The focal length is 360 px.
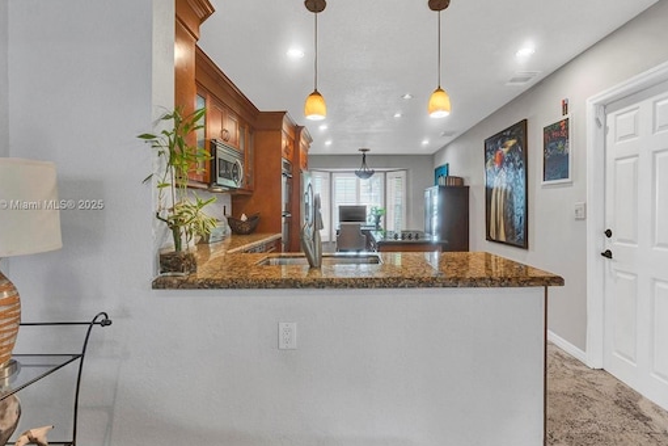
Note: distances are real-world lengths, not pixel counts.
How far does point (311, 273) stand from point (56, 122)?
4.48 feet

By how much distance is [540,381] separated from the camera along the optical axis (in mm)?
1658

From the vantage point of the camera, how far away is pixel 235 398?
1.74 meters

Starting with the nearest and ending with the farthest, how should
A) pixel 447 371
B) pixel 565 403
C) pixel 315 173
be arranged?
pixel 447 371, pixel 565 403, pixel 315 173

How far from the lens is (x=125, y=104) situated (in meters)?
1.71

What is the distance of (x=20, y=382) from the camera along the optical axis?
4.51 ft

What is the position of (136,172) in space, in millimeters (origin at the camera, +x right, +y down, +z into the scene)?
(-907, -238, 1732)

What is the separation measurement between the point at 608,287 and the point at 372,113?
10.3ft

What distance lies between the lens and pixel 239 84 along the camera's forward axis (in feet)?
11.6

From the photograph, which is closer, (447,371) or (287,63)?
(447,371)

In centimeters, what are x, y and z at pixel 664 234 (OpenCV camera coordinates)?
(203, 7, 211)

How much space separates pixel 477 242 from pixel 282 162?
3.14 metres

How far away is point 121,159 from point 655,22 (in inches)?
122

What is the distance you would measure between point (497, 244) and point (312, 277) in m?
3.76

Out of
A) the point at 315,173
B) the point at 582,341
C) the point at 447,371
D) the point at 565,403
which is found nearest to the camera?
the point at 447,371

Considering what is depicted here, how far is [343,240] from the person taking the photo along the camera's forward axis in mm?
6056

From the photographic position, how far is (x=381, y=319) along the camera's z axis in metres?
1.70

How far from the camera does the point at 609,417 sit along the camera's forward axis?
2132 millimetres

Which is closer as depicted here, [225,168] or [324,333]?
[324,333]

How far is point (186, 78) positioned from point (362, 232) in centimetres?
476

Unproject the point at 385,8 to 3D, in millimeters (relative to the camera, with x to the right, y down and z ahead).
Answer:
(319, -1302, 2127)

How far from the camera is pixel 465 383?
1679 millimetres

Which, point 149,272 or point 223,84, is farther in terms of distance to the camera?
point 223,84
